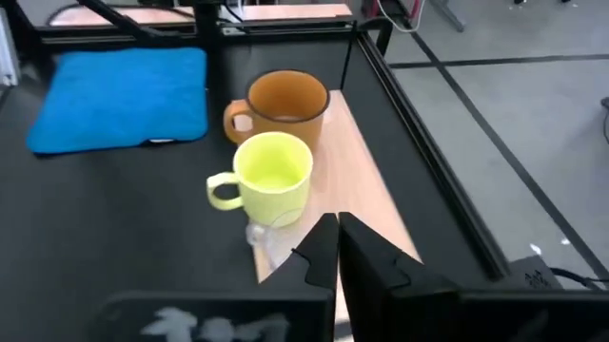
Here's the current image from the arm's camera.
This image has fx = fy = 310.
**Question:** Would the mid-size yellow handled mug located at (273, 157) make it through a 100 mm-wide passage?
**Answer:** Yes

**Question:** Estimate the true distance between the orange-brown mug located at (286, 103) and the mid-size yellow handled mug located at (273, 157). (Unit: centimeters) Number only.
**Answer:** 11.7

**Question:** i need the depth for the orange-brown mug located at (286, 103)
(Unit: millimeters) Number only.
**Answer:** 450

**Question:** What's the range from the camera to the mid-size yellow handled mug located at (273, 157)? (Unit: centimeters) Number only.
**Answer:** 36.8

